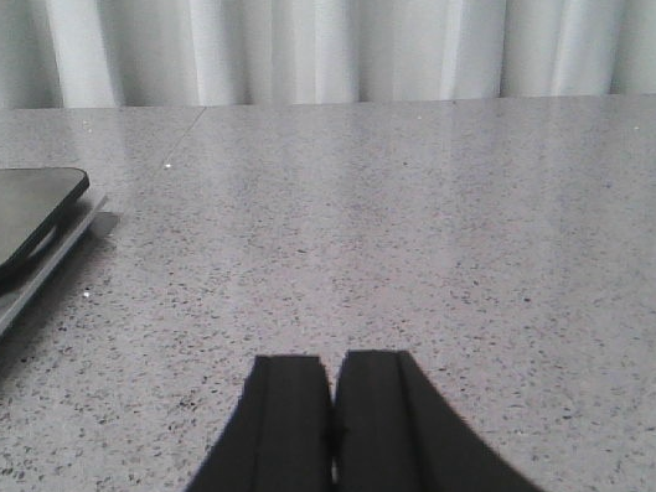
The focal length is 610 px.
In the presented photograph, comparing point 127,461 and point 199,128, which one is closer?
point 127,461

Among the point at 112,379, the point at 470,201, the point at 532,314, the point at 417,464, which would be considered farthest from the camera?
the point at 470,201

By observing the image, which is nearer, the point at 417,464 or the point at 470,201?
the point at 417,464

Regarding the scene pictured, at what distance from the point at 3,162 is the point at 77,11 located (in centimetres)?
21.3

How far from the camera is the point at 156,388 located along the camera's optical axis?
251 millimetres

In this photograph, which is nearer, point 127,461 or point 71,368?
point 127,461

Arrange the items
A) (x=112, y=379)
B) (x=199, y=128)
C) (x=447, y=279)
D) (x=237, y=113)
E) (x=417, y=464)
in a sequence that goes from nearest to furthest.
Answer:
(x=417, y=464) → (x=112, y=379) → (x=447, y=279) → (x=199, y=128) → (x=237, y=113)

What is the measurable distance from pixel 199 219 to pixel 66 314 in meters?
0.120

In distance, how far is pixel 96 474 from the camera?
0.212 meters

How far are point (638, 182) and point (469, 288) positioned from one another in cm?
20.5

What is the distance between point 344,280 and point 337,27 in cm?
41.2

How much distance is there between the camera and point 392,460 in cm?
8.2

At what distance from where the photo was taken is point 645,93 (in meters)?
0.675

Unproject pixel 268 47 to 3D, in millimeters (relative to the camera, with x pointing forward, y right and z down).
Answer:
(680, -67, -222)

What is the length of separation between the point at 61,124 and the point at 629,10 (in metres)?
0.614

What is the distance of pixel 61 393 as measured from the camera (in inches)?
9.82

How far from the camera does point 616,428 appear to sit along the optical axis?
226 millimetres

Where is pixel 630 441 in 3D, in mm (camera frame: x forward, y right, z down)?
(221, 107, 69)

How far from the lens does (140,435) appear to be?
0.228m

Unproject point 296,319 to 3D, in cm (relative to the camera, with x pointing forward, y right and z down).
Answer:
(29.4, -1.5, 3.5)

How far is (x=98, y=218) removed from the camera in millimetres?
408

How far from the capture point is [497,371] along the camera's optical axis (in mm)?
257

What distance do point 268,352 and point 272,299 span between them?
46 mm
